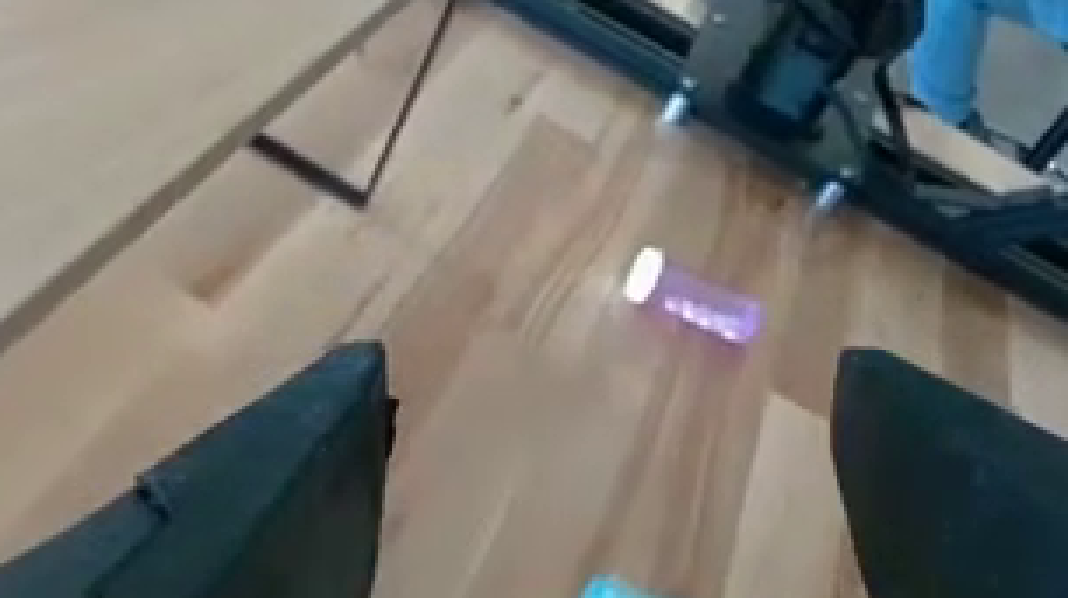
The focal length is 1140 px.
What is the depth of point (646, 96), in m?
0.697
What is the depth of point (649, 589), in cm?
41.9
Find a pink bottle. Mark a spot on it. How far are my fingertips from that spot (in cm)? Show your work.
Where the fingertips would meet: at (634, 403), depth ~ 11.0 cm
Pink bottle: at (688, 299), depth ~ 54.2 cm
Forward = object depth - fingertip depth = 54.2 - 11.0 = 43.2 cm
Right of the fingertips ~ 6.5 cm
Down from the fingertips ~ 2.5 cm
Straight-line distance = sqrt(forward**2 + right**2 + down**2) = sqrt(43.2**2 + 6.5**2 + 2.5**2) = 43.8 cm
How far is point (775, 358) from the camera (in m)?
0.554
